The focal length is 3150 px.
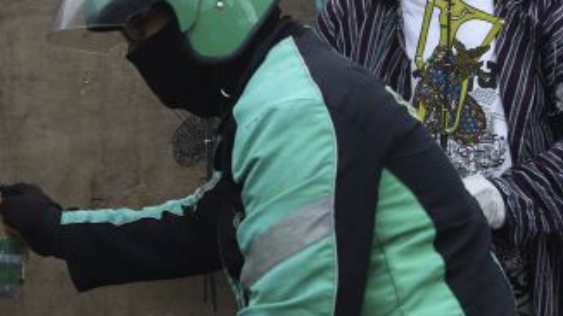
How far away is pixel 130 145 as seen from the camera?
6.59 m

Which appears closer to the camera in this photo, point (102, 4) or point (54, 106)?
point (102, 4)

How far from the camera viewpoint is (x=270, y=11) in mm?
4483

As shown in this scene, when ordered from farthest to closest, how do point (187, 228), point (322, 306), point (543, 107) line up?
point (543, 107), point (187, 228), point (322, 306)

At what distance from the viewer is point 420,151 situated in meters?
4.31

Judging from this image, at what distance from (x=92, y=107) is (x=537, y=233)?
996mm

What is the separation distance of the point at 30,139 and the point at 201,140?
0.46 m

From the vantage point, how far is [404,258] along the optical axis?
4.24m

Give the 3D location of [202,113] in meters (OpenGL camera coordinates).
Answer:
(-0.12, 0.07, -4.74)

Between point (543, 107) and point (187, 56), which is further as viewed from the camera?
point (543, 107)

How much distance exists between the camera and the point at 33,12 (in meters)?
6.39

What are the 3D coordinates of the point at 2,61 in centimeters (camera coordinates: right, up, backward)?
(-56, 19, -634)

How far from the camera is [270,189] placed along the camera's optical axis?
13.5 feet

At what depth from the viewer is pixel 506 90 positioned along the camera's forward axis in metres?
6.35

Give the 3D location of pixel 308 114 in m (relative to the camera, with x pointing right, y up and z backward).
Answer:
(0.04, 0.06, -4.15)

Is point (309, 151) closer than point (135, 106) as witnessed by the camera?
Yes

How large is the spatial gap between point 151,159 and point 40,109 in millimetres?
321

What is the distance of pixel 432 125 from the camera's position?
6329 millimetres

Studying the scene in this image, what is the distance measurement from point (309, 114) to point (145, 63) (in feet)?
1.78

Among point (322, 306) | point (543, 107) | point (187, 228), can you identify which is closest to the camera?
point (322, 306)

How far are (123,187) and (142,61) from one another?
1968 millimetres

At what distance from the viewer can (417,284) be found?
425 centimetres

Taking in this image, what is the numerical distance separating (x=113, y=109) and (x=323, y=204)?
2.50m
